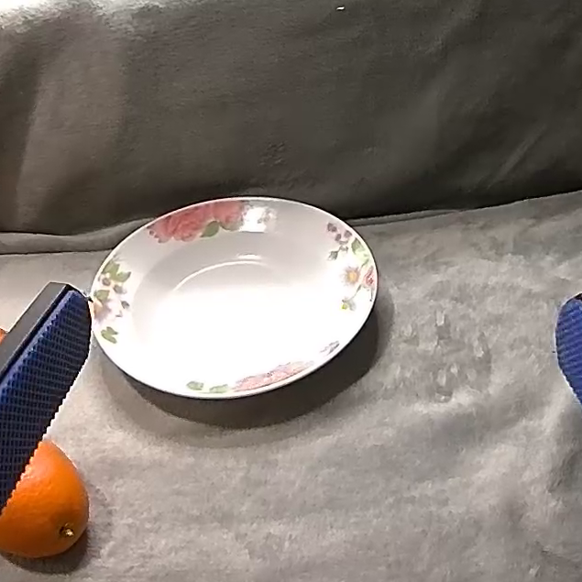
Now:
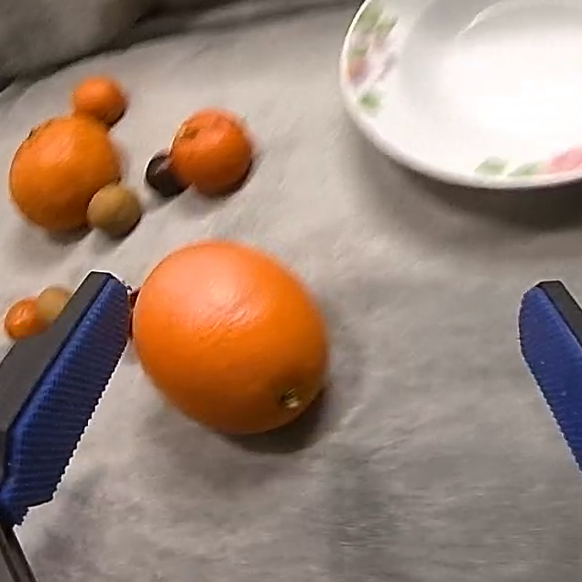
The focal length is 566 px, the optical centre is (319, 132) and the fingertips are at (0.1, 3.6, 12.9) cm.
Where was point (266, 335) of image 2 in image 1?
[50, 485]
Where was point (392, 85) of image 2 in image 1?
[126, 322]
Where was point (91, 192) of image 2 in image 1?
out of view
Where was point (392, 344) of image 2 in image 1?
[131, 502]
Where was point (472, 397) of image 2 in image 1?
[191, 534]
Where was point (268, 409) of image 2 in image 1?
[51, 538]
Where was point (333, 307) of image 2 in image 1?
[86, 477]
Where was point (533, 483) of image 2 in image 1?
out of view
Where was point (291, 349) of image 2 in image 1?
[67, 494]
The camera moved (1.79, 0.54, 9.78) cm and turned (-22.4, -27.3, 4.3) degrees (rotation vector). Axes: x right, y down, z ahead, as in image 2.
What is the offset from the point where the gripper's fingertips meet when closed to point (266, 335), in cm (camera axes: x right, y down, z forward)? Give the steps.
Match in image 1: (50, 485)
Lens distortion: too large to triangulate
Depth ~ 16.0 cm
Right of the camera ~ -1.6 cm
Down from the camera ~ 6.0 cm
From the fingertips = (right, down, depth) - fingertips = (-1.6, 6.0, 16.0) - (0.1, 3.6, 12.9) = (-1.7, 2.4, 3.1) cm
Between the fingers? no
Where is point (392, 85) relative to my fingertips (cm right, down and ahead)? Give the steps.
Match in image 1: (126, 322)
Lens distortion: too large to triangulate
Depth ~ 25.2 cm
Right of the camera = (x - centre x) * depth / focal length = (392 - 319) * 25.2 / 566 = 3.3 cm
Down from the camera = (y - centre y) * depth / focal length = (85 - 132) * 25.2 / 566 = -2.1 cm
From the fingertips = (right, down, depth) - fingertips = (3.3, -2.1, 25.2) - (0.1, 3.6, 12.9) = (3.2, -5.7, 12.3) cm
Between the fingers? no
